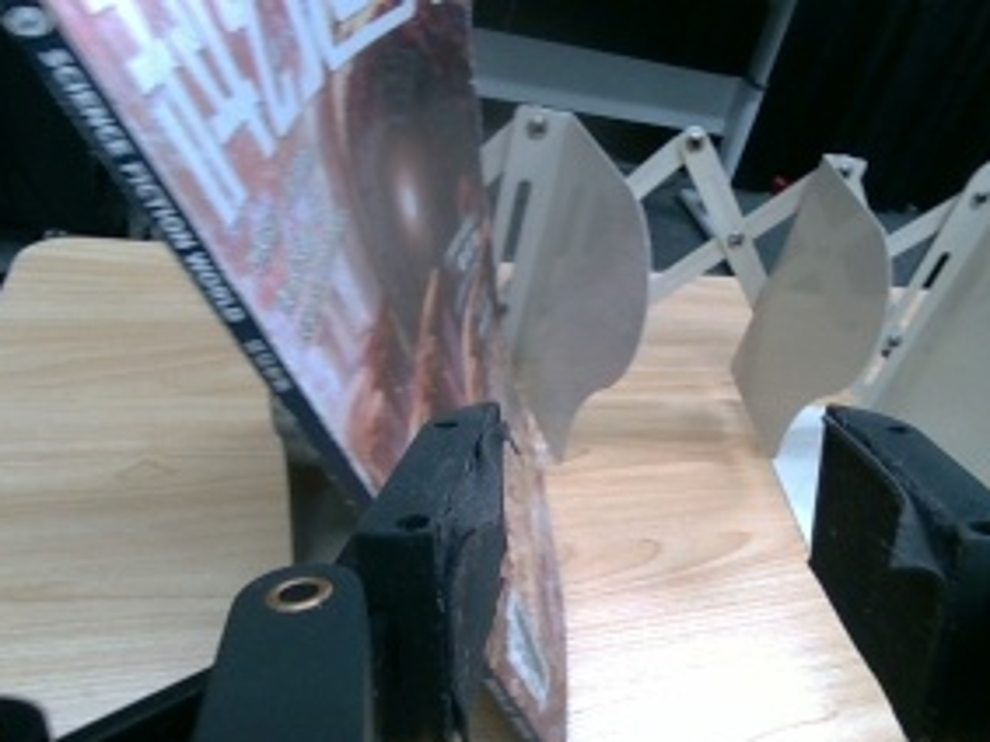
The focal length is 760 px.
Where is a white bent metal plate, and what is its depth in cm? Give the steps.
Pixel: (568, 215)
Edges: (558, 113), (588, 395)
Apparent size = sqrt((588 - 558)^2 + (395 - 113)^2) = 284 px
Actual size ≈ 11.7 cm
Distance = focal length * actual size / apparent size = 760 * 11.7 / 284 = 31.3 cm
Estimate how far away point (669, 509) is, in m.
0.378
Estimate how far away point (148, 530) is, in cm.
29.8
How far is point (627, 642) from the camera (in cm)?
31.6
